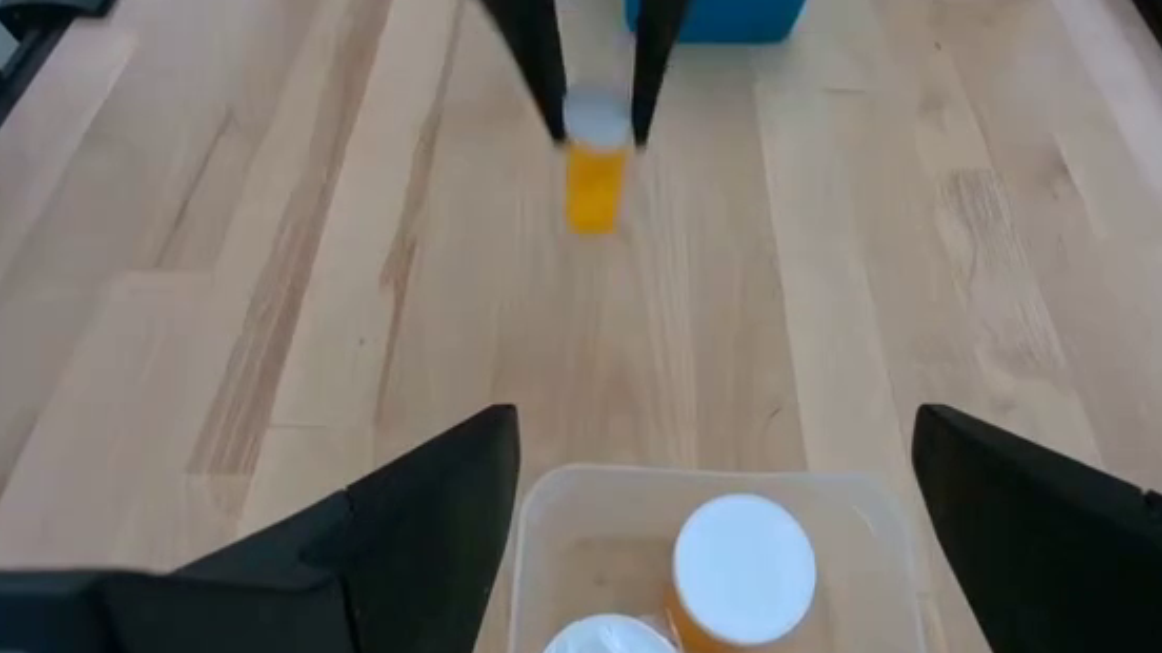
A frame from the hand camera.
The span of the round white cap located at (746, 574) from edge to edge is 44 mm.
